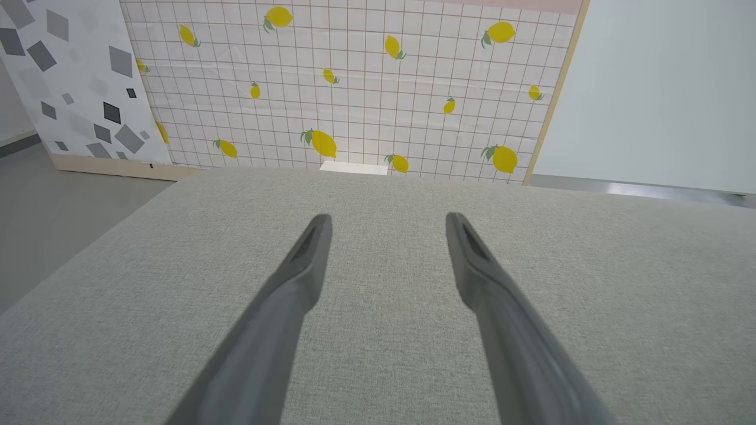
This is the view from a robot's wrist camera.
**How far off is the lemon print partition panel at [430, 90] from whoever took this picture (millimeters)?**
Somewhere near 847 mm.

